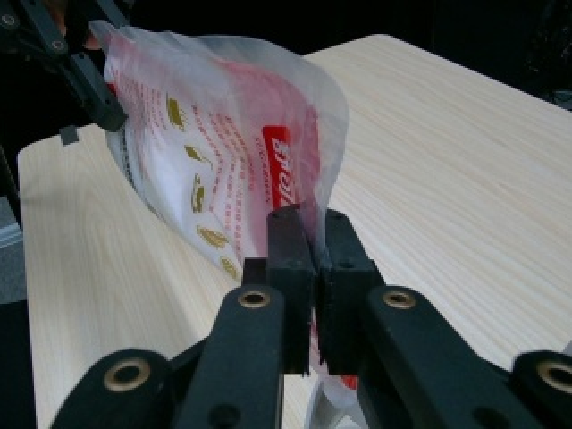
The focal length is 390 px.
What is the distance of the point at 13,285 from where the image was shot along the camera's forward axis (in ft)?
3.533

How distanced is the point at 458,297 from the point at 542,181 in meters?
0.173

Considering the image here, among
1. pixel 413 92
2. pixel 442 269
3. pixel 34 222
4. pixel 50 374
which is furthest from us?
pixel 413 92

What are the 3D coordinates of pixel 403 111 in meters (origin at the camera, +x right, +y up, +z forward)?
(0.144, 0.127, 0.486)

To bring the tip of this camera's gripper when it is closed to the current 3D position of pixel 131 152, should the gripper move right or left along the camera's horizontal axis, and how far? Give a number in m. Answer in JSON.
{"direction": "left", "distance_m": 0.091}

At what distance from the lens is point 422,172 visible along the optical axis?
40.2 cm

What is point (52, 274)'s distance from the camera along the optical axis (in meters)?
0.338

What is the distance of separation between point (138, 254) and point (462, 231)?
0.288m

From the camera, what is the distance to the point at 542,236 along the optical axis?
334mm

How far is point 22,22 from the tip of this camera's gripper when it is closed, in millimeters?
189

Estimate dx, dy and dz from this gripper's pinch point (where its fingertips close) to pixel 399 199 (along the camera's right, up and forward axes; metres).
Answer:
(0.104, 0.021, 0.263)

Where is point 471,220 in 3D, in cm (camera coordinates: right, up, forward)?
(16.4, -0.6, 35.0)

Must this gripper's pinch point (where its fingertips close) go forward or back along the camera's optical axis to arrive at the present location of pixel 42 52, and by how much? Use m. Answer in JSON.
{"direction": "forward", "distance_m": 0.079}

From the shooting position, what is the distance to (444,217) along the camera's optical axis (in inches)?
14.01

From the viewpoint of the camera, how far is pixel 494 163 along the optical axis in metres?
0.405

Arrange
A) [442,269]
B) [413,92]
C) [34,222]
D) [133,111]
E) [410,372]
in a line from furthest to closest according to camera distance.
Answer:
[413,92] > [34,222] > [442,269] > [133,111] > [410,372]

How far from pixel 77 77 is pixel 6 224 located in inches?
51.80

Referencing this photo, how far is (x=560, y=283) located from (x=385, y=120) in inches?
10.06

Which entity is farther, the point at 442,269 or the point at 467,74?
the point at 467,74

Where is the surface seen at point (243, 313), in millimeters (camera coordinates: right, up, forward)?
(-7, -17, 66)

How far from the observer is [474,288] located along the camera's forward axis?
0.988 ft

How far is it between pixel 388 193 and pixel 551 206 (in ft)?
0.467

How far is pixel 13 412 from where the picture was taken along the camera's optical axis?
0.326 meters

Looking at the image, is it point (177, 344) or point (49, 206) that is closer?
point (177, 344)

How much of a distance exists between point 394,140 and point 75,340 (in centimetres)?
37.0

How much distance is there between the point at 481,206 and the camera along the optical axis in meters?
0.363

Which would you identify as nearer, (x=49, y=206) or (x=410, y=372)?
(x=410, y=372)
